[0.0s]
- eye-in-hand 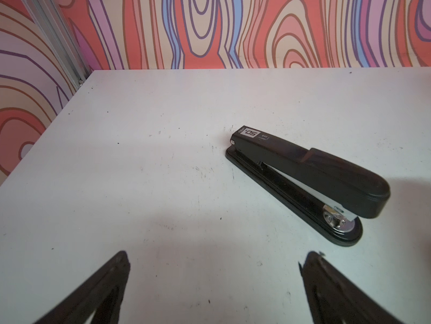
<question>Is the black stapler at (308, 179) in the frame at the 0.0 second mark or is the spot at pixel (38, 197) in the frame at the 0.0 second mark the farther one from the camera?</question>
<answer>The spot at pixel (38, 197) in the frame at the 0.0 second mark</answer>
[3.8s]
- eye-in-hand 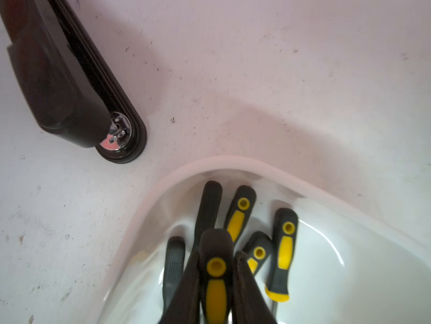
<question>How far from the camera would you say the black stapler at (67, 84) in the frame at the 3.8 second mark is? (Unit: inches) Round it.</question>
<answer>About 4 inches</answer>
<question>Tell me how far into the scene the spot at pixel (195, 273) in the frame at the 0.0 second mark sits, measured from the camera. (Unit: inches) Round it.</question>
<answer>About 6 inches</answer>
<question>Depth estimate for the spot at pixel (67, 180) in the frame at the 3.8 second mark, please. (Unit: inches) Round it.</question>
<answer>About 6 inches</answer>
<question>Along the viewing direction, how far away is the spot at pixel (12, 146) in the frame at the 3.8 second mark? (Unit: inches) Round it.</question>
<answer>About 6 inches</answer>
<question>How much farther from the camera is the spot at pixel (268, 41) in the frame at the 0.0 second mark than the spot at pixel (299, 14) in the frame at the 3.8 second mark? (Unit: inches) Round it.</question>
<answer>9 inches</answer>
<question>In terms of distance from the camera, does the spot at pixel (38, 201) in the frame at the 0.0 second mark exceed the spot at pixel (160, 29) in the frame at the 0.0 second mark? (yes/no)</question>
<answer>No</answer>
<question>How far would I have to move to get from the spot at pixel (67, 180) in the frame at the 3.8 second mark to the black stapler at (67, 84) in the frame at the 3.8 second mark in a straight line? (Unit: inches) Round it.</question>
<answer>About 4 inches</answer>
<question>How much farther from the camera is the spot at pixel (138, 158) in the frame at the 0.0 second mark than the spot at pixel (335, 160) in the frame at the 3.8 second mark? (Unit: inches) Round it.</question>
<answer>3 inches</answer>
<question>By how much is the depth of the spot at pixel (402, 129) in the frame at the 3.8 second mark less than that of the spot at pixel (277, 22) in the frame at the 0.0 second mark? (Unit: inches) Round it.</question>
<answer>8 inches</answer>
